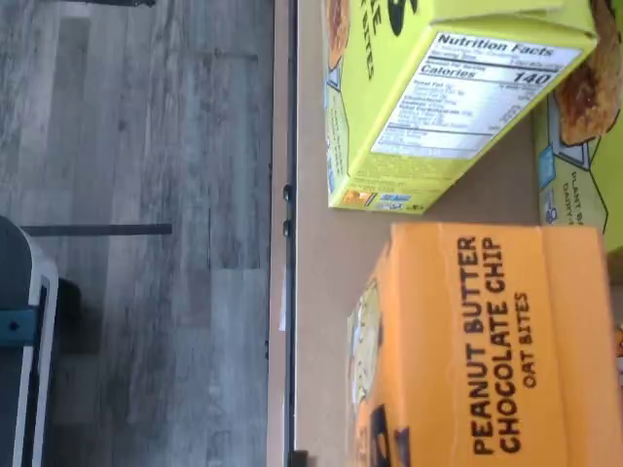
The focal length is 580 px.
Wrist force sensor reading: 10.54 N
Let me check the distance from the lime-green box at 439,96 to the spot at pixel 290,420. I need it in inches. Tell me briefly.
roughly 6.7 inches
What's the depth to the spot at pixel 38,100 in inches? Tell me briefly.
42.0 inches, roughly.
For this image, determine the depth of the spot at pixel 225,25. I need it in inches. Tell me briefly.
About 45.1 inches from the camera.
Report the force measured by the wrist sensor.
10.54 N
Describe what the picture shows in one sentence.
An orange box of peanut butter chocolate chip oat bites and some yellow-green food boxes are on a tan surface, with a grey wood-look floor to the left.
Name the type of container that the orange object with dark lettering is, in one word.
Box
The lime-green box at 439,96 is it farther from camera than the spot at pixel 130,156? Write 1 for yes and 0 for no.
0
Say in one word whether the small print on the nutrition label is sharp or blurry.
Blurry
